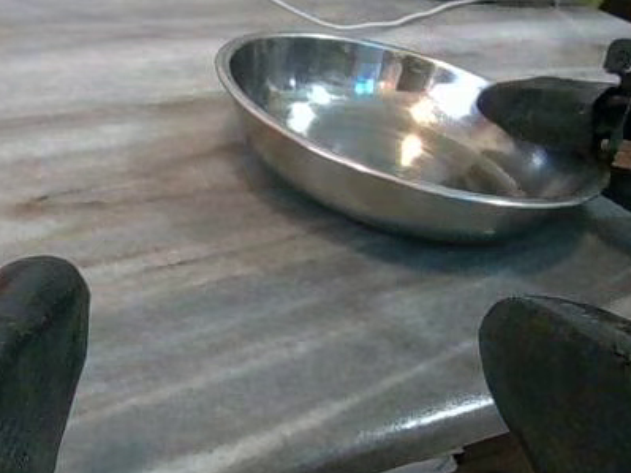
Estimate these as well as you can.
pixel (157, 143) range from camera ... 25.4 cm
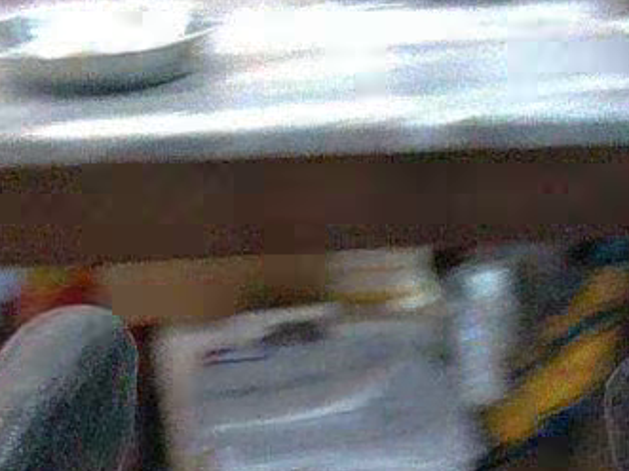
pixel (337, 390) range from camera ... 93.7 cm
